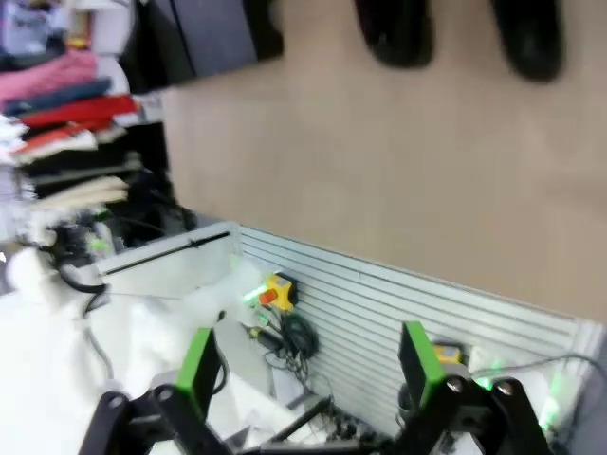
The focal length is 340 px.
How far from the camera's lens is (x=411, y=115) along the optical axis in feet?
1.43

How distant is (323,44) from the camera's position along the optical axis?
0.49 metres

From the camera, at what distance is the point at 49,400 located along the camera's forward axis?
2.801ft

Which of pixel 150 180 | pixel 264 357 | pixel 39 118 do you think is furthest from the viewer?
pixel 150 180

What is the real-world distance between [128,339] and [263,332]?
1.570 feet

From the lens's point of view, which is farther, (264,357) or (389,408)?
(264,357)

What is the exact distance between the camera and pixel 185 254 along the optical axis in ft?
4.09

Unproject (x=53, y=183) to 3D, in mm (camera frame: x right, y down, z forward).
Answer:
(-1389, -271, 1537)

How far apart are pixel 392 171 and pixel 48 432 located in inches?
53.75

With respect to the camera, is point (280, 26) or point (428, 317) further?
point (428, 317)

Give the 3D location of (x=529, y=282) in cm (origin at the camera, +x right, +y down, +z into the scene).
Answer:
(29.4, 6.6, 38.1)

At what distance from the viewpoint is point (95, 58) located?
1.59 meters

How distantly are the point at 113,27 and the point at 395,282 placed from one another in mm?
5233

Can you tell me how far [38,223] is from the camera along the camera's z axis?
58.7 cm

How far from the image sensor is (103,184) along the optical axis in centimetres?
172.8

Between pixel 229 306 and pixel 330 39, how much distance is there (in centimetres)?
75.5

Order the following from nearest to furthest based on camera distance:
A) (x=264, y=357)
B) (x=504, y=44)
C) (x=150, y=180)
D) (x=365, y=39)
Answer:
1. (x=504, y=44)
2. (x=365, y=39)
3. (x=264, y=357)
4. (x=150, y=180)

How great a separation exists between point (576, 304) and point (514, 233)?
130mm

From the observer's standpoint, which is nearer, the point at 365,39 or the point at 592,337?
the point at 365,39

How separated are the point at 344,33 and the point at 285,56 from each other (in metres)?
0.13

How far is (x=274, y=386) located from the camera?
119.7 centimetres

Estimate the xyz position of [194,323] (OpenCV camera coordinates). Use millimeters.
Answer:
(-298, 248, 882)

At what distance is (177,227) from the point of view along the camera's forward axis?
10.985 ft
